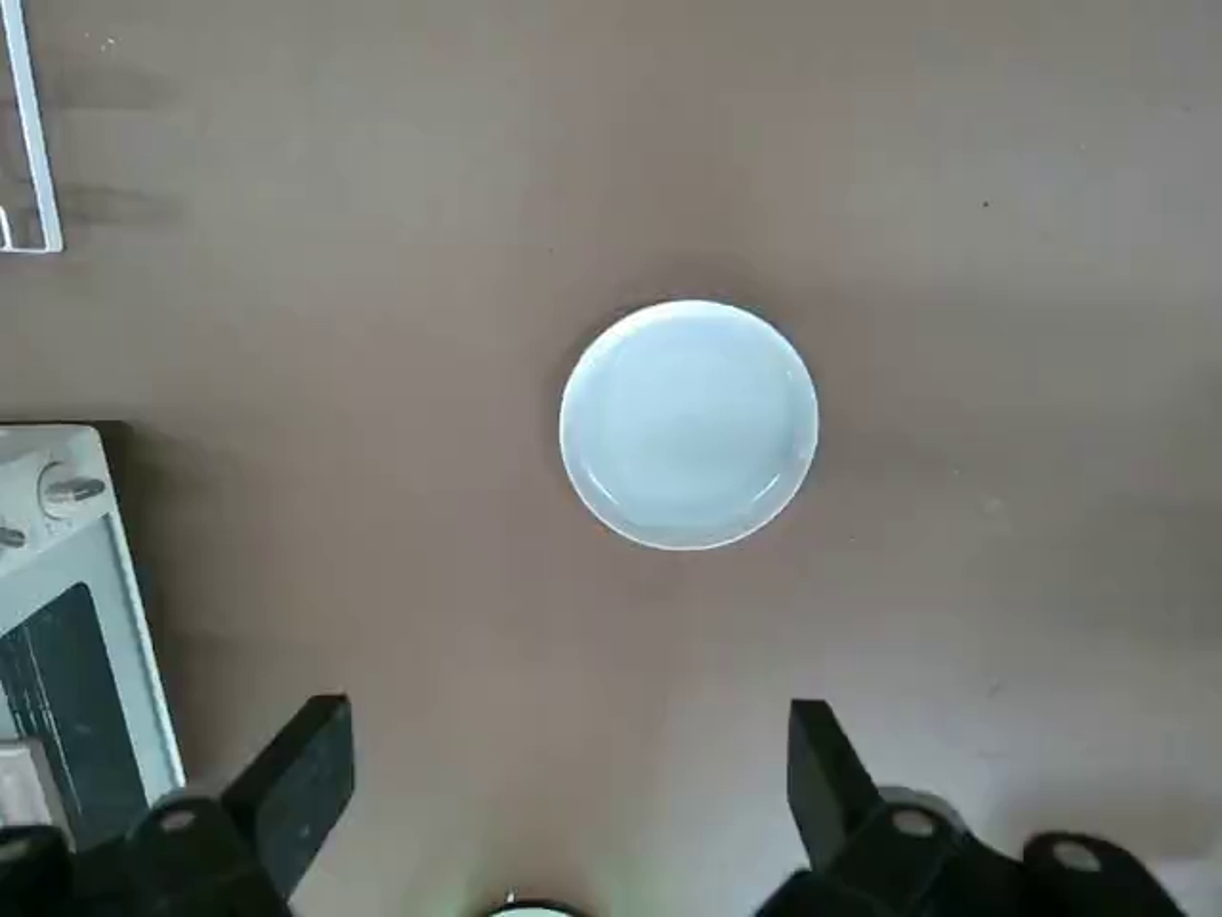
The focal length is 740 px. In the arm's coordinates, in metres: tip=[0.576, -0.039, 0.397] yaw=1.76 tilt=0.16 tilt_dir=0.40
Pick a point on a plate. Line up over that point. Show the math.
Plate: at (690, 405)
Going straight down, the gripper lands at: (592, 385)
Offset right in the image ≈ 0.071 m
Offset up in the image ≈ -0.017 m
Image right, in the arm's axes = (cos(yaw), sin(yaw)) = (cos(1.76), sin(1.76)) = (-0.188, 0.982)
Image up, in the arm's axes = (-sin(yaw), cos(yaw)) = (-0.982, -0.188)
Move = offset right × image right + offset up × image up = 0.071 × (-0.188, 0.982) + (-0.017) × (-0.982, -0.188) = (0.003, 0.073) m
Target = tip + move = (0.576, -0.039) + (0.003, 0.073) = (0.579, 0.034) m
Distance to move = √(0.003² + 0.073²) = 0.073 m
Lined up already (within 0.02 m)? 0.073 ≥ 0.02, so no
